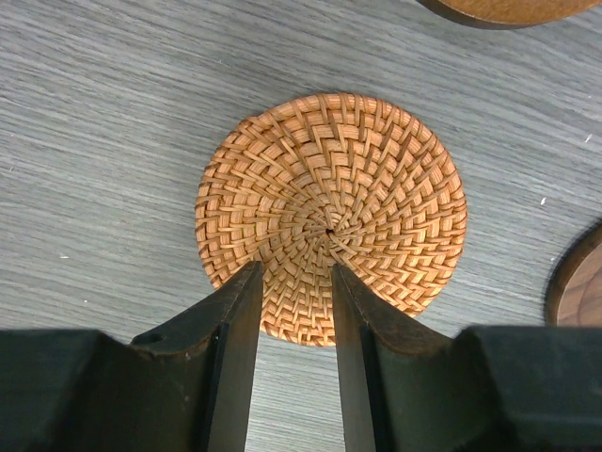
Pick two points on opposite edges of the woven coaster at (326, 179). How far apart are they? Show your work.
Physical size ≈ 10.1 cm
Opposite edges: (204, 261), (455, 171)
Size in the image = √((455 - 204)² + (261 - 171)²) = 267 px
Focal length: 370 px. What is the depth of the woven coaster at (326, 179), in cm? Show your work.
Depth = focal length × physical size / size in the image = 370 × 10.1 / 267 = 14.0 cm
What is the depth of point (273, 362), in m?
0.175
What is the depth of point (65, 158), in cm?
13.9
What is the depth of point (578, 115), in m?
0.135
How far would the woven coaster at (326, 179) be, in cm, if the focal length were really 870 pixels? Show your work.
Depth = focal length × physical size / size in the image = 870 × 10.1 / 267 = 32.9 cm
